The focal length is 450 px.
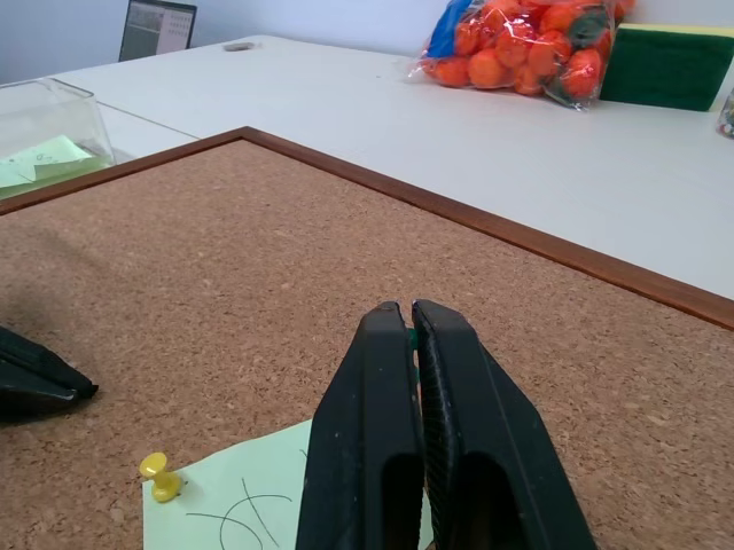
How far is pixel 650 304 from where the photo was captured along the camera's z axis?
7.10 inches

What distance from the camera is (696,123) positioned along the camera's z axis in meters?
0.39

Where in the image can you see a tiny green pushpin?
(412, 338)

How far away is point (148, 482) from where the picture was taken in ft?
0.41

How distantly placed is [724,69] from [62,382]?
542mm

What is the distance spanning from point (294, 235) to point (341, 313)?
0.07 m

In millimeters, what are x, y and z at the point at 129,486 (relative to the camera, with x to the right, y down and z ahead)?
(-64, 58, 124)

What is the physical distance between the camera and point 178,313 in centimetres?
18.2

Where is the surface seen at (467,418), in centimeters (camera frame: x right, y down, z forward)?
(1.5, 2.0, 6.3)

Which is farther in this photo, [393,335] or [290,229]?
[290,229]

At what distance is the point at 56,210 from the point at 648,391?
0.997ft

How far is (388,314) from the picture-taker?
0.09 meters

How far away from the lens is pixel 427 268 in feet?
0.67

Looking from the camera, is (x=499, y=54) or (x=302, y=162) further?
(x=499, y=54)

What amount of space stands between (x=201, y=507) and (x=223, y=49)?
0.76m

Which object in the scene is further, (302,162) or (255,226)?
(302,162)

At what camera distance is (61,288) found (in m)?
0.20

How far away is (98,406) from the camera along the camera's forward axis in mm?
146
